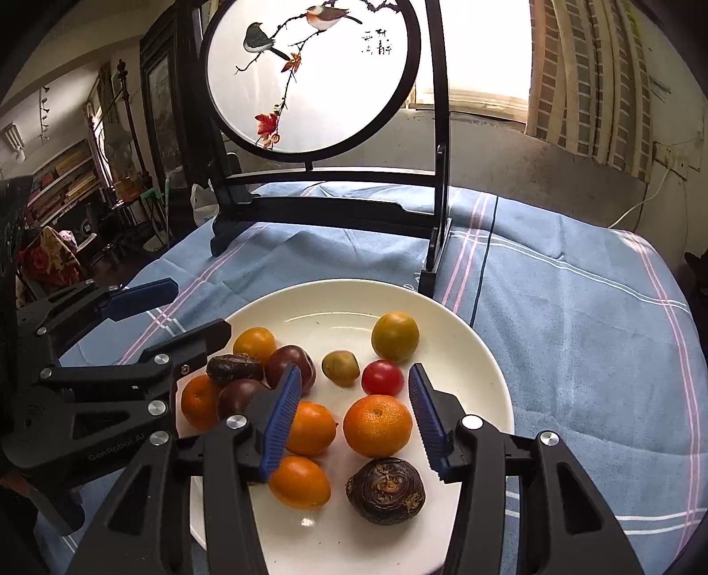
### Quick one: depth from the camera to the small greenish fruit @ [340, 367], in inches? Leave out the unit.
7.7

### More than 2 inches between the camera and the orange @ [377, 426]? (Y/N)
Y

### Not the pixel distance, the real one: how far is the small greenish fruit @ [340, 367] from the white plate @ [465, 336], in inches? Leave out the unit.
3.9

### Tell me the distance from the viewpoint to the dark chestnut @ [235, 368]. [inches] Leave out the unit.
6.6

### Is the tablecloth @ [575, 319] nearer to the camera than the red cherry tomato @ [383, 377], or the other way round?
red cherry tomato

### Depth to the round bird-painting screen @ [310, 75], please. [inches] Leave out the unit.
9.0

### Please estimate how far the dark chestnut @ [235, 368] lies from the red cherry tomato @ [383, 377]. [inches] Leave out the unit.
4.0

